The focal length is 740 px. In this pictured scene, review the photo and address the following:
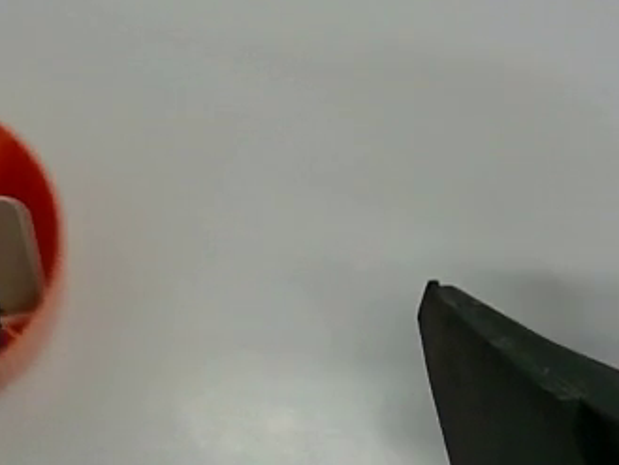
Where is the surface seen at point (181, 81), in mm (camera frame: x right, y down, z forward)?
(-88, -103, 498)

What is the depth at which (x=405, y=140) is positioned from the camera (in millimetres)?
530

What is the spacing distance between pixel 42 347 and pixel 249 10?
284 mm

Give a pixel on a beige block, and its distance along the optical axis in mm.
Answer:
(10,251), 365 mm

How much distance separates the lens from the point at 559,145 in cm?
56.6

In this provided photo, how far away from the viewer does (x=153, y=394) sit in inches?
16.42

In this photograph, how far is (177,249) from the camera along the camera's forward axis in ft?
1.486

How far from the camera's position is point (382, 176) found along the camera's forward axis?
51.3 cm

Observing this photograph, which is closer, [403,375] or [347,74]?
[403,375]

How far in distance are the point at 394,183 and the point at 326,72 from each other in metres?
0.096

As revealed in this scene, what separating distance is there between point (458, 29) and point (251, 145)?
20.6cm

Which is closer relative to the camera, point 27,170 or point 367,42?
point 27,170

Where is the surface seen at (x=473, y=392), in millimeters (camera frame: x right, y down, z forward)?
(26, 26, 122)

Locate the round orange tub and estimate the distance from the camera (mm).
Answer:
(31, 196), 378 mm

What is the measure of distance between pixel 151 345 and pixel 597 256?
31.7cm

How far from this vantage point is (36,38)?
1.573 feet

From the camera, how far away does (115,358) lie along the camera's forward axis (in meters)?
0.418

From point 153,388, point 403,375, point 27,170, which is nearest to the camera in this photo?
point 27,170

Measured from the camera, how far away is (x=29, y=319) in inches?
14.18
